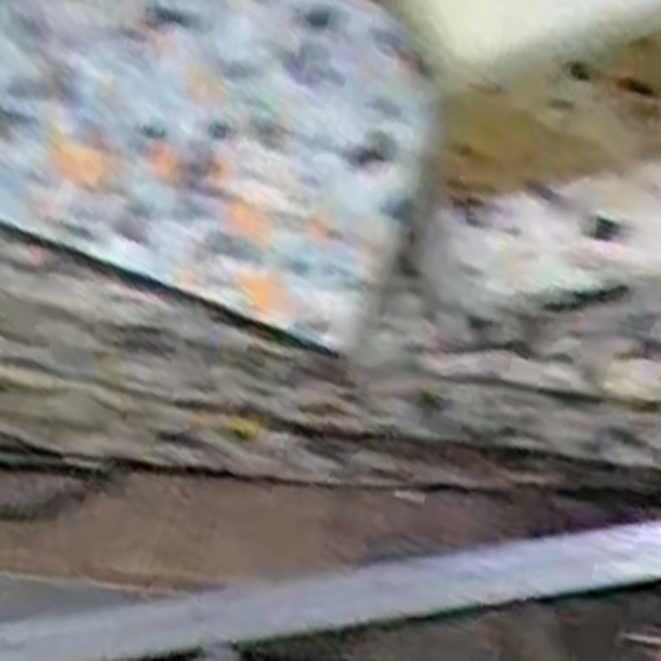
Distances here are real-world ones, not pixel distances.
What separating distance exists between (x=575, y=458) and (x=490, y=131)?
182mm

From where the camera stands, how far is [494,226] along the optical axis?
748mm

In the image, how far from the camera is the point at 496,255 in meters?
0.744

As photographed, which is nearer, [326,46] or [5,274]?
[326,46]

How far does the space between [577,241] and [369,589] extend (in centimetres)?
21.1

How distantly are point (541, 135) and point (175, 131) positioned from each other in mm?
191

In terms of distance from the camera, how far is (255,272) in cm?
75.5

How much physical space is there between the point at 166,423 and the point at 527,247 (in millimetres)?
227

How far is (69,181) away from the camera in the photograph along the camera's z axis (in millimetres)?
788

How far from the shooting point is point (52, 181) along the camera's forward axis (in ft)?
2.594

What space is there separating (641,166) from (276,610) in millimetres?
310

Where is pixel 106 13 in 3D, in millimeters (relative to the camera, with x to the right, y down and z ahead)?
(-112, -159, 765)

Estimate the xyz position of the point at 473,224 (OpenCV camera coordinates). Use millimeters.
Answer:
(73, -54, 746)

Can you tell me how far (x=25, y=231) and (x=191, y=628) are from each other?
0.234m

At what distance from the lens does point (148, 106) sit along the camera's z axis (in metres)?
0.762

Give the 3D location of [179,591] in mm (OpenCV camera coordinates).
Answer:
(-80, 139, 766)

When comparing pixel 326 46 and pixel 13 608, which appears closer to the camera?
pixel 326 46

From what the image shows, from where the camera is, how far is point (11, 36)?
786 mm

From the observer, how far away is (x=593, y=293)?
29.66 inches

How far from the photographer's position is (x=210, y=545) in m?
0.857
